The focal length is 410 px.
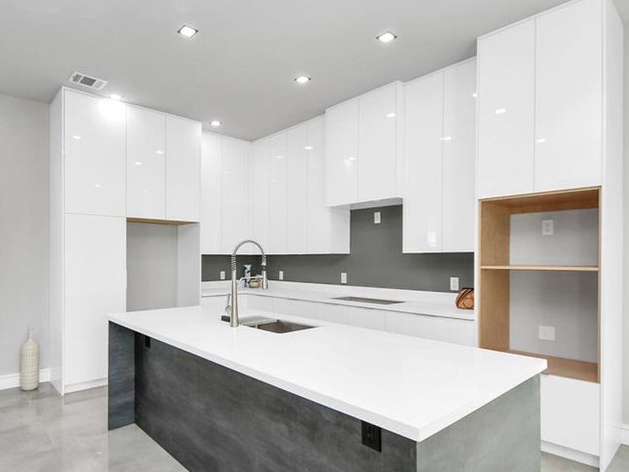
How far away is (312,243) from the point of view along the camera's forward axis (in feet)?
15.5

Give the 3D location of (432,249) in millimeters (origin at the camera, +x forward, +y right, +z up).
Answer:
(3581, 987, -127)

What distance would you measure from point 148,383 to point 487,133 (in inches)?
115

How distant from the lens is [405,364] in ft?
5.23

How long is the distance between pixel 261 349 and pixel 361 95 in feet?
9.88

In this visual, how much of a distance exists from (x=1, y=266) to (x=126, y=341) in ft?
6.13

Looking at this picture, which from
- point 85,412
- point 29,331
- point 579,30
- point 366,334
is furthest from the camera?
point 29,331

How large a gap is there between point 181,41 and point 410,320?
2.78m

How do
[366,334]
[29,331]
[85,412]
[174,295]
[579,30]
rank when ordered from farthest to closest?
[174,295] → [29,331] → [85,412] → [579,30] → [366,334]

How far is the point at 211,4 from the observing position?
257 centimetres

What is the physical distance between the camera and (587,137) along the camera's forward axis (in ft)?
8.52

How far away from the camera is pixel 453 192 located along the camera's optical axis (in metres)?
3.46

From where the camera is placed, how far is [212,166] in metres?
5.13

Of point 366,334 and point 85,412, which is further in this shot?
point 85,412

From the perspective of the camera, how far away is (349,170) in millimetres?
4182

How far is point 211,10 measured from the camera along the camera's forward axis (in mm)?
2623

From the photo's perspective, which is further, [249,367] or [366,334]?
[366,334]

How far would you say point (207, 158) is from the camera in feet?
16.7

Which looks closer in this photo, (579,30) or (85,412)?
(579,30)

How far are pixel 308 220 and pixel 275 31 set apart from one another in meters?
2.25

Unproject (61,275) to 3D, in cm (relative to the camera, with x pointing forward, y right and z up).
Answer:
(357, -233, -36)

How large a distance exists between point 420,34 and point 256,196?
118 inches

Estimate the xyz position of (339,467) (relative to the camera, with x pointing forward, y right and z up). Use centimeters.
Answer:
(145, 9, -84)
